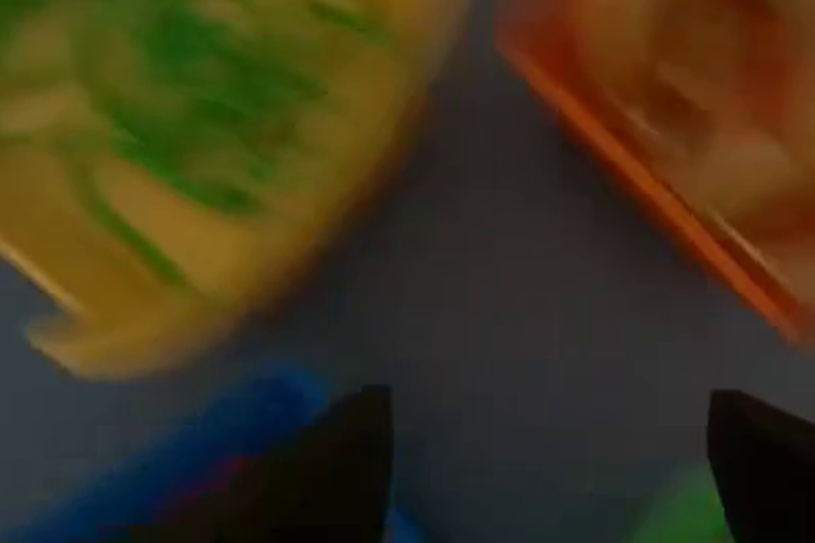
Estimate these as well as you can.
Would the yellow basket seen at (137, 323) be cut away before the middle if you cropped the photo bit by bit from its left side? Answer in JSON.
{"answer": "yes"}
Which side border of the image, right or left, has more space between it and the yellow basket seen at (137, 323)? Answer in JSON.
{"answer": "right"}
